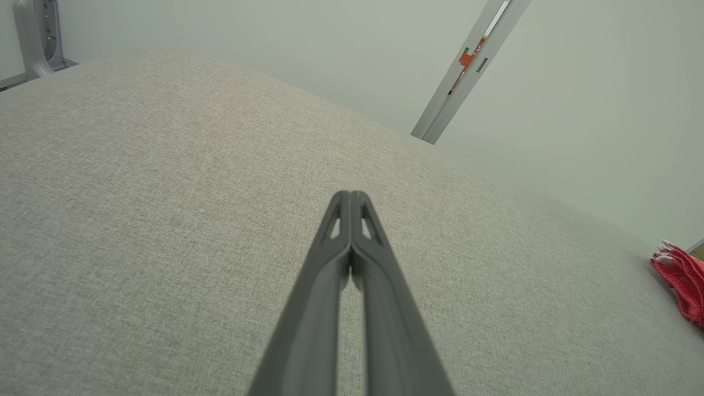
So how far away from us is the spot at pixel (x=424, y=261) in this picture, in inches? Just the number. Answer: 10.5
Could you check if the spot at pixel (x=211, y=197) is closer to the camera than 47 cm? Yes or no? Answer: Yes
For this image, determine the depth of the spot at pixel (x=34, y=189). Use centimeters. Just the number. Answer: 17.9
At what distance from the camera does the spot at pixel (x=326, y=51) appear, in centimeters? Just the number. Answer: 70.4
